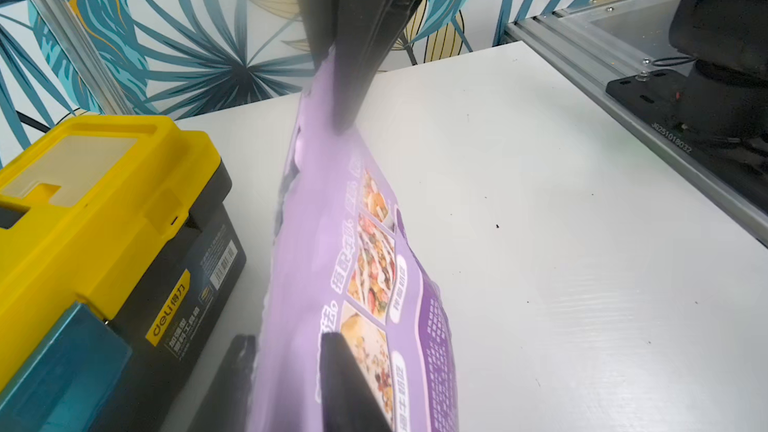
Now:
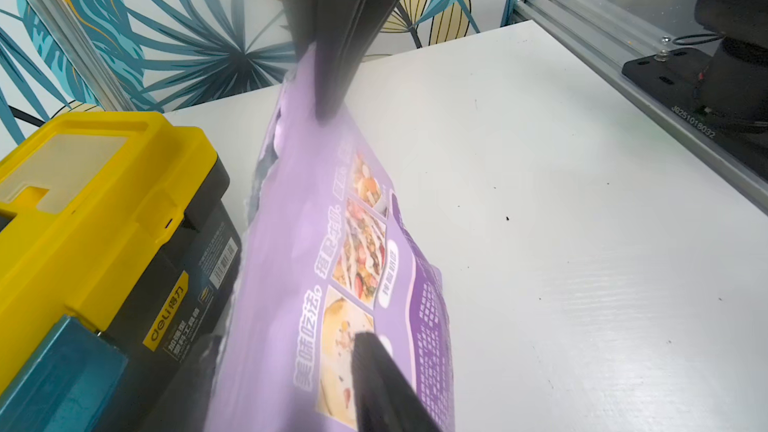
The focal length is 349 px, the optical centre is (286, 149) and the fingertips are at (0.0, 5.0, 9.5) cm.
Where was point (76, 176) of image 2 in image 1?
[88, 173]
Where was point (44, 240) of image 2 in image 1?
[58, 231]
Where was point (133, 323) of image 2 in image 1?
[137, 316]
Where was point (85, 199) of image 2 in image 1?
[98, 194]
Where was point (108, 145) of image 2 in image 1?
[118, 145]
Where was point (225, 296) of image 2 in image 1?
[224, 298]
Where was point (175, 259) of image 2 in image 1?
[179, 257]
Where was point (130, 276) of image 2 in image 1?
[137, 269]
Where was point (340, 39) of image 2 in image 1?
[357, 57]
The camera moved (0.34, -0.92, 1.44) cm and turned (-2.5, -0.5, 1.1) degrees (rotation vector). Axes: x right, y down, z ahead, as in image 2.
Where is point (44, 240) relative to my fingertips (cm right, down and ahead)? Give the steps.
In image 1: (58, 231)
Lens distortion: small
Corrected for the turn = (58, 231) rotated by (2.5, 0.5, -1.1) degrees = (66, 219)
Disparity in x = 66 - 44 = 22 px
Pixels from centre = 66 - 286 = -220 px
Depth = (focal length · move right - pixels from centre · move ahead) / disparity = (349 · 0.34 - (-220) · 1.44) / 22 = (118.66 - (-316.8)) / 22 = 435.46 / 22 = 19.8 cm
Right of the camera ≈ -13.8 cm
Down from the camera ≈ 4.8 cm
Offset = (right, down, depth) - fingertips = (-13.8, 4.8, 19.8) - (0.0, 5.0, 9.5) = (-13.8, -0.2, 10.3) cm
Between the fingers? no
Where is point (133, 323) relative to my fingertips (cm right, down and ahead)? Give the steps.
In image 1: (137, 316)
Lens distortion: small
Corrected for the turn = (137, 316) rotated by (2.5, 0.5, -1.1) degrees = (146, 300)
Disparity in y = 300 - 323 = -23 px
Pixels from centre = 300 - 149 = 151 px
Depth = (focal length · move down - pixels from centre · move ahead) / disparity = (349 · (-0.92) - 151 · 1.44) / (-23) = (-321.08 - 217.44) / (-23) = -538.52 / (-23) = 23.4 cm
Right of the camera ≈ -10.3 cm
Down from the camera ≈ 11.0 cm
Offset = (right, down, depth) - fingertips = (-10.3, 11.0, 23.4) - (0.0, 5.0, 9.5) = (-10.3, 6.0, 13.9) cm
Between the fingers? no
